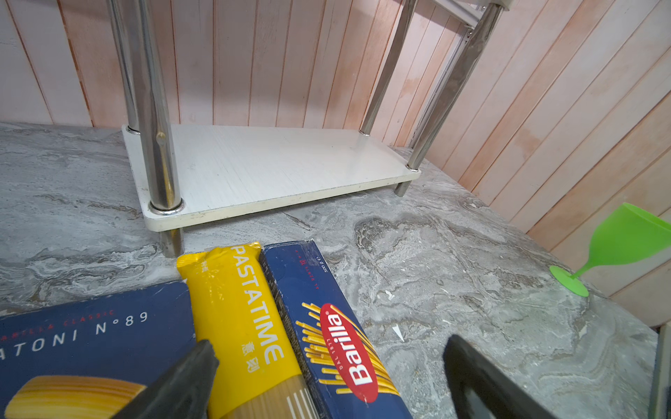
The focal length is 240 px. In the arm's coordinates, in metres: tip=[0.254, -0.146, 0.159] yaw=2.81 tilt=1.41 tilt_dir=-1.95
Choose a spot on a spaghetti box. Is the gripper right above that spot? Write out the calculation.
Spaghetti box: pixel (350, 384)
Going straight down, the gripper lands: below the image
Gap right in the image: about 0.050 m
Gap up in the image: about 0.032 m
Image right, in the arm's axes = (cos(yaw), sin(yaw)) = (cos(2.81), sin(2.81)) = (-0.946, 0.326)
Image up, in the arm's axes = (-sin(yaw), cos(yaw)) = (-0.326, -0.946)
Move = gap right * image right + gap up * image up = 0.050 * (-0.946, 0.326) + 0.032 * (-0.326, -0.946) = (-0.058, -0.014) m
Goal = tip + move = (0.254, -0.146) + (-0.058, -0.014) = (0.196, -0.160) m
Distance to move = sqrt((-0.058)^2 + (-0.014)^2) = 0.060 m
Lined up (within 0.02 m)? 0.060 >= 0.02, so no
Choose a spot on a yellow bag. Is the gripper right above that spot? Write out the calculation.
Yellow bag: pixel (236, 316)
Going straight down, the gripper lands: below the image
Gap right in the image: about -0.052 m
Gap up in the image: about 0.075 m
Image right, in the arm's axes = (cos(yaw), sin(yaw)) = (cos(2.81), sin(2.81)) = (-0.946, 0.326)
Image up, in the arm's axes = (-sin(yaw), cos(yaw)) = (-0.326, -0.946)
Move = gap right * image right + gap up * image up = -0.052 * (-0.946, 0.326) + 0.075 * (-0.326, -0.946) = (0.025, -0.088) m
Goal = tip + move = (0.254, -0.146) + (0.025, -0.088) = (0.279, -0.234) m
Distance to move = sqrt(0.025^2 + (-0.088)^2) = 0.091 m
Lined up (within 0.02 m)? 0.091 >= 0.02, so no
